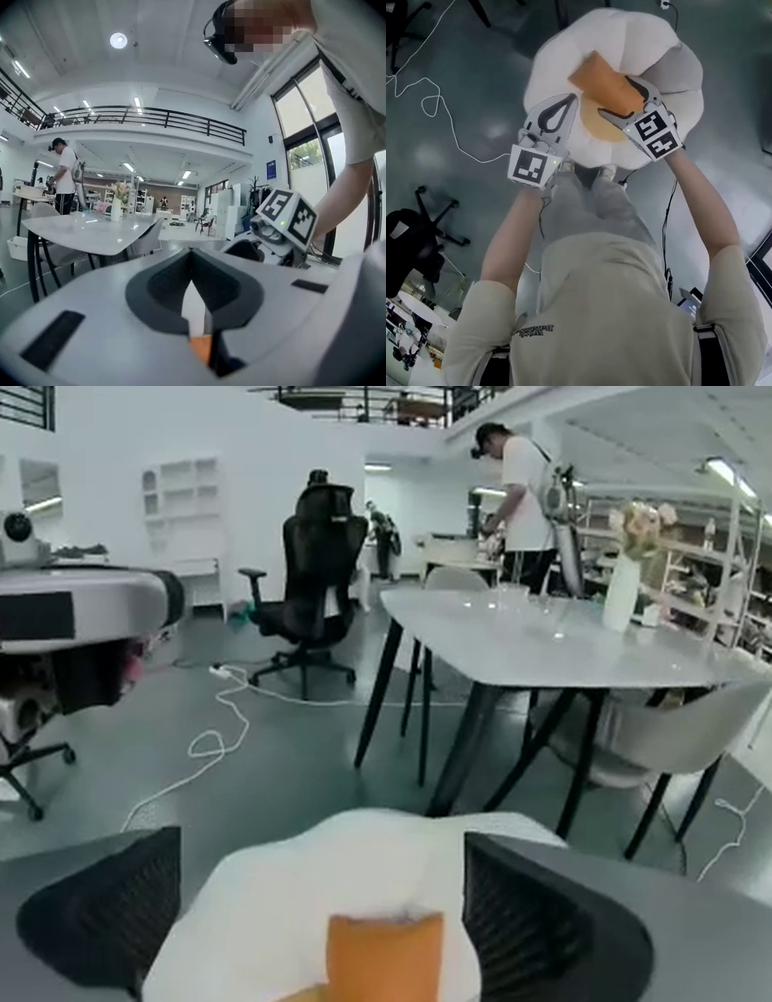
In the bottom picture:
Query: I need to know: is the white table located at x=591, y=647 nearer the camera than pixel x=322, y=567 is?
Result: yes
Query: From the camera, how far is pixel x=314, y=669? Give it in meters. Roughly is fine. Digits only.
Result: 2.05
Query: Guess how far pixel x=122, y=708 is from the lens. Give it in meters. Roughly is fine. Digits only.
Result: 1.42
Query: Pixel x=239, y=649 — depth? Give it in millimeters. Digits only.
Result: 2307
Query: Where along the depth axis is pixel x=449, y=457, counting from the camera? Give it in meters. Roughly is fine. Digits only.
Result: 4.45
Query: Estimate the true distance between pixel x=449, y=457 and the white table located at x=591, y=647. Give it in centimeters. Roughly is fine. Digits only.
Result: 550
